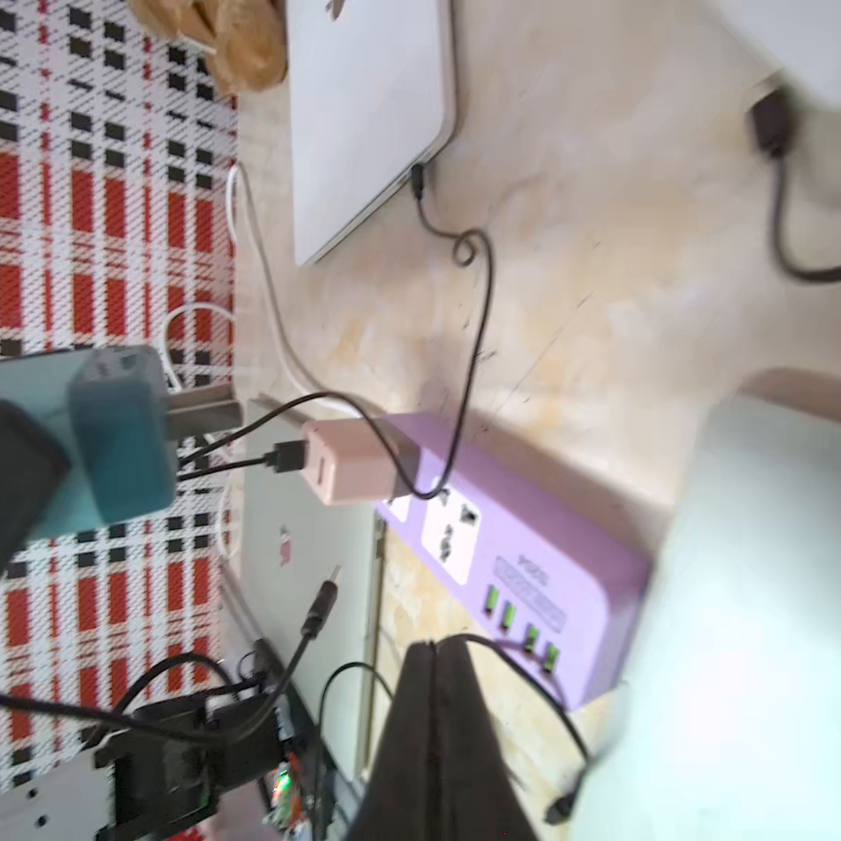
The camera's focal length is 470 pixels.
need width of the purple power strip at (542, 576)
Roughly 57 mm.

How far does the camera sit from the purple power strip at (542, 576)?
Roughly 166 mm.

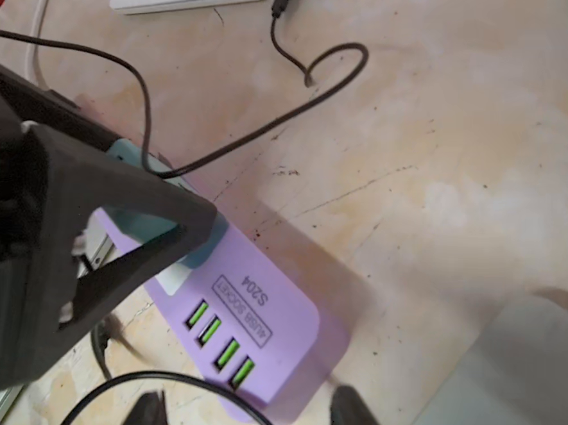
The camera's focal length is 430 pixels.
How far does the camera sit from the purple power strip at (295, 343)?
Roughly 154 mm.

